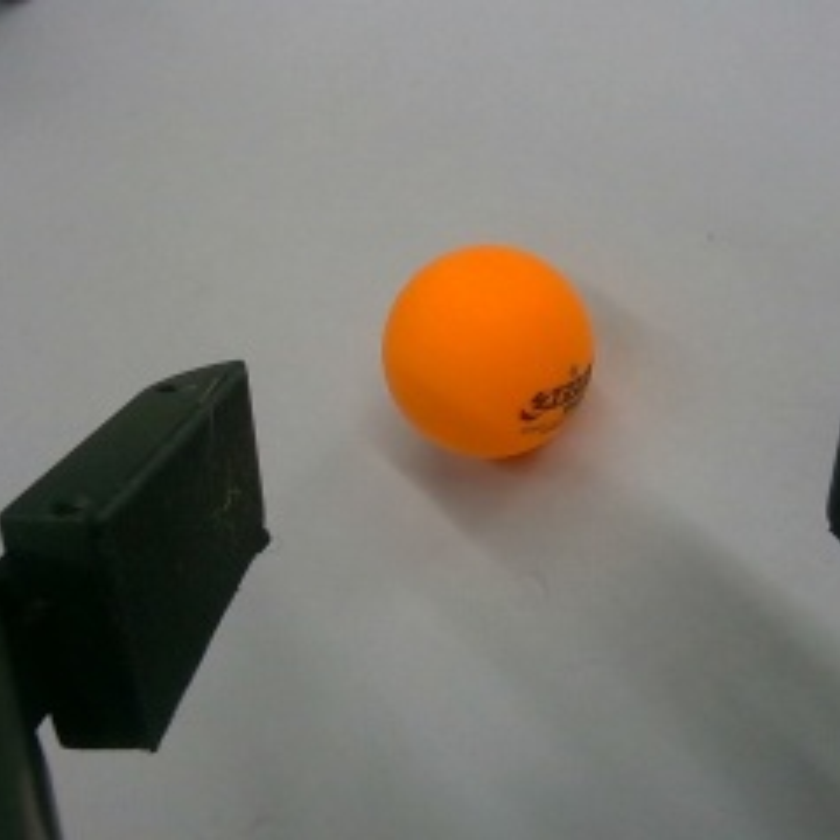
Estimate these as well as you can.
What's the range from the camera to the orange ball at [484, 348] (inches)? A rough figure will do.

5

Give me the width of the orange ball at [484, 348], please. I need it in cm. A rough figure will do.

4

